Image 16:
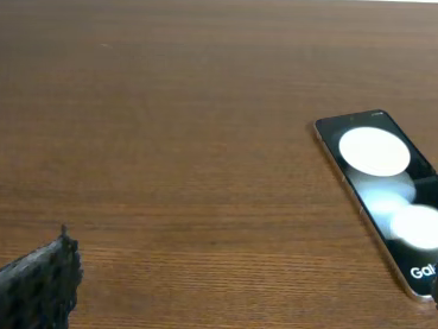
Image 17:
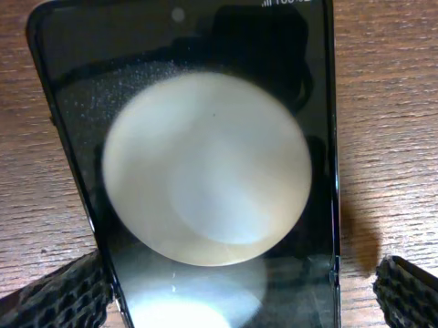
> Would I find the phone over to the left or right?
Left
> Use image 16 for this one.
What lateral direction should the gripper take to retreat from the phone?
Left
